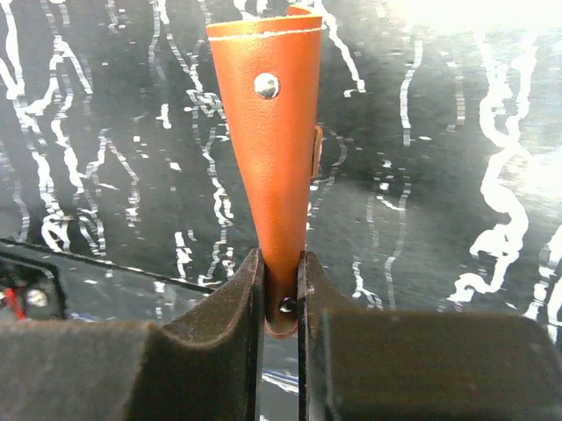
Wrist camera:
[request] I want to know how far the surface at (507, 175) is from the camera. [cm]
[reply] ~19.7 cm
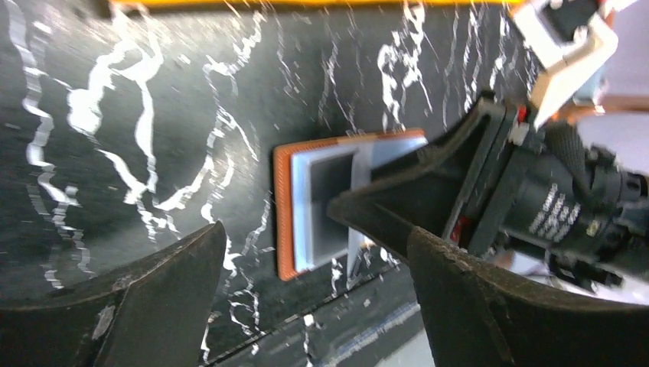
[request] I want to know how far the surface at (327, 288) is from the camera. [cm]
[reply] ~30.0 cm
